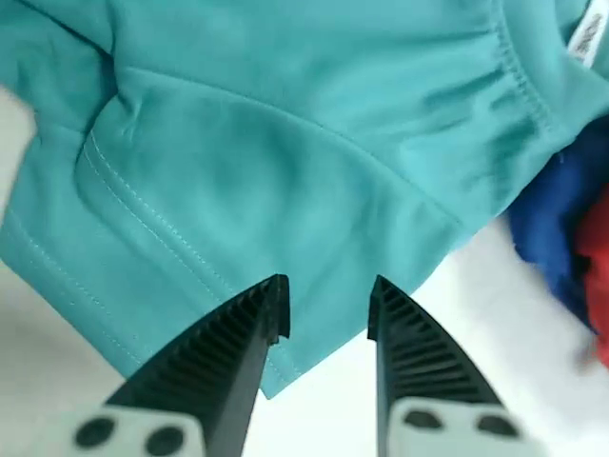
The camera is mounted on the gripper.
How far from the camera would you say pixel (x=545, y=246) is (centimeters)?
15.8cm.
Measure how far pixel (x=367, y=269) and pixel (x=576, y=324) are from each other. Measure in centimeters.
10.4cm.
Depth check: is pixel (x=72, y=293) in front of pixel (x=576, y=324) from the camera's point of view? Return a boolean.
True
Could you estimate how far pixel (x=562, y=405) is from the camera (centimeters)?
20.7cm.
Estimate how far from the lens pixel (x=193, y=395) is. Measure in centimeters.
8.5cm.
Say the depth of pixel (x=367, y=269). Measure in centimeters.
18.0cm.
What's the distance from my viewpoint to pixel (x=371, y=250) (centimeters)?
17.9cm.
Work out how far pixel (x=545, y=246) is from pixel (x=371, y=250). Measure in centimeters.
6.4cm.
